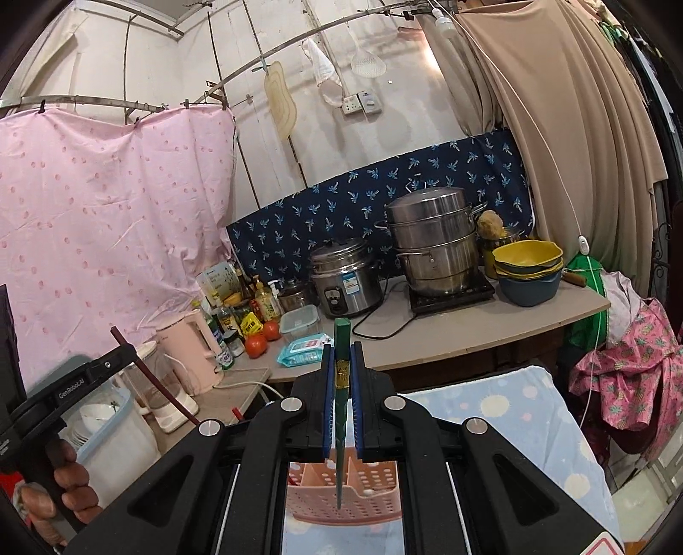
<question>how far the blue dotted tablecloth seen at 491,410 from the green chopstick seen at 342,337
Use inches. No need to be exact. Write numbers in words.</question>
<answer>Nineteen inches</answer>
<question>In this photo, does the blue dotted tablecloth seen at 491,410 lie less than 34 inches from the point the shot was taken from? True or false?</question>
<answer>True</answer>
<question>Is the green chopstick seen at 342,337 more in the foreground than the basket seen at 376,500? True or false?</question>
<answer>True</answer>
